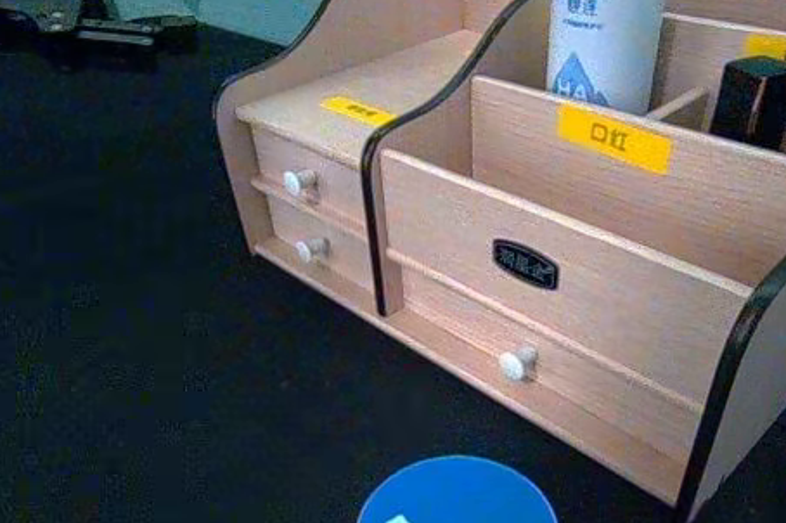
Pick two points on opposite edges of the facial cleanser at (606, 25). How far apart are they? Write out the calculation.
Real span ≈ 4.2 cm
Endpoints: (552, 20), (658, 31)
Span in the image = √((658 - 552)² + (31 - 20)²) = 107 px
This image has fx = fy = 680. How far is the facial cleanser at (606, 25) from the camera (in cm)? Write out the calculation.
Distance = focal length × real span / span in the image = 680 × 4.2 / 107 = 26.7 cm
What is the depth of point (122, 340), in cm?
33.9
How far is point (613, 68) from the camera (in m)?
0.27
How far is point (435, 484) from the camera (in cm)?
16.1
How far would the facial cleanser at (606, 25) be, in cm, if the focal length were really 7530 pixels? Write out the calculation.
Distance = focal length × real span / span in the image = 7530 × 4.2 / 107 = 295.6 cm
